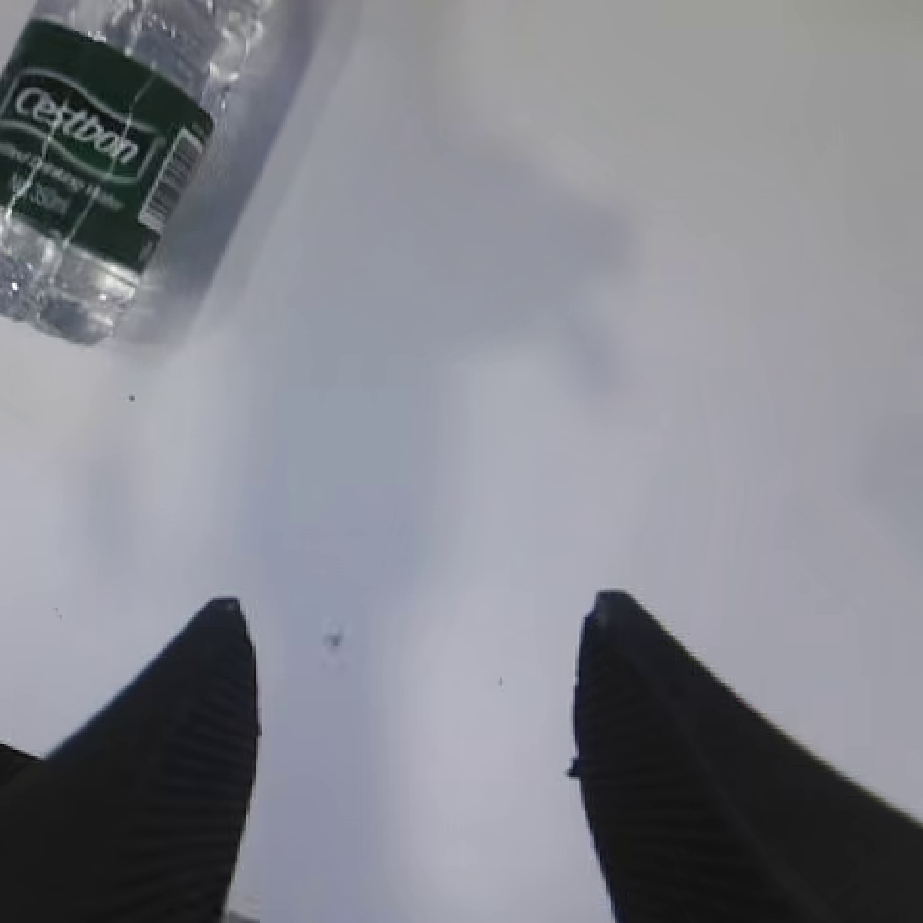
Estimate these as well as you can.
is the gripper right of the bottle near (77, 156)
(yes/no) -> Yes
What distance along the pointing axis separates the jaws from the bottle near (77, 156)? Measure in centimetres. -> 17.6
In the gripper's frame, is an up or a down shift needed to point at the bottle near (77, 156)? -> up
